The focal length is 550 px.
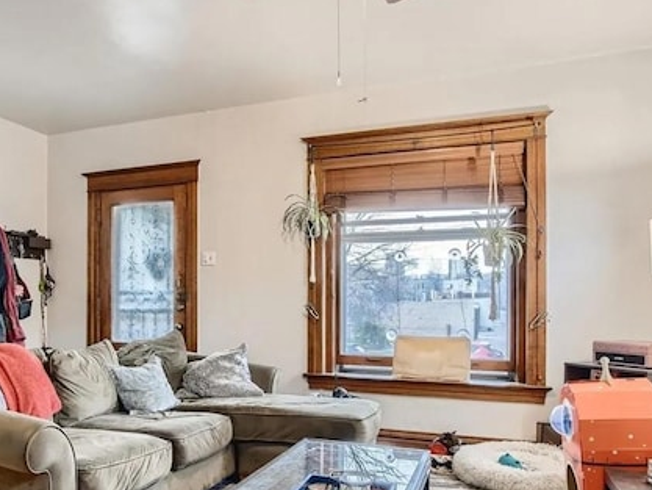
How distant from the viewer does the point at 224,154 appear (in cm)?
473

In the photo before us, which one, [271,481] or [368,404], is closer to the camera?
[271,481]

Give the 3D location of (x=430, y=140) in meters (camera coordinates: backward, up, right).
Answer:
(-4.21, 0.75, 0.75)

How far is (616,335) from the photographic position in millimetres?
3764

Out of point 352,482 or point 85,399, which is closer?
point 352,482

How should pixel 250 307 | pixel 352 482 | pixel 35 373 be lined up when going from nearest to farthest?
pixel 352 482, pixel 35 373, pixel 250 307

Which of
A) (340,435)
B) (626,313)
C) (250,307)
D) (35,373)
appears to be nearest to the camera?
(35,373)

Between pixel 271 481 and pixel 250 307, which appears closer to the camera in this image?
pixel 271 481

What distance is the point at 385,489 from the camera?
181cm

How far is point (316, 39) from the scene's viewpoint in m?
3.60

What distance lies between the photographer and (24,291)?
4729 millimetres

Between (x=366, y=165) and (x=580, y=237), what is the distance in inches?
61.4

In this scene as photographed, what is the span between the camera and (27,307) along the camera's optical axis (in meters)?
4.77

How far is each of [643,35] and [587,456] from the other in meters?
2.65

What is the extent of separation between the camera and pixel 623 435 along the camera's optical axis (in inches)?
94.1

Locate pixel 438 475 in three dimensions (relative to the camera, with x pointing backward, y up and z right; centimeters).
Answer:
(-329, -138, 67)

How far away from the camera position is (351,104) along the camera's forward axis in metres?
4.45

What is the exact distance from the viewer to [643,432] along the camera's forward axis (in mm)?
2385

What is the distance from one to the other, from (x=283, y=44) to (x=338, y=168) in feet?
3.58

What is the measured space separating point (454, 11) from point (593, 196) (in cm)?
154

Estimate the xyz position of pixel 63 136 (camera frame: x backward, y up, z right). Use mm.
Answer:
(-5272, 1045, -2555)

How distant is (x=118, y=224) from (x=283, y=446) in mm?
3005

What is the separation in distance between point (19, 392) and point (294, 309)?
7.80ft
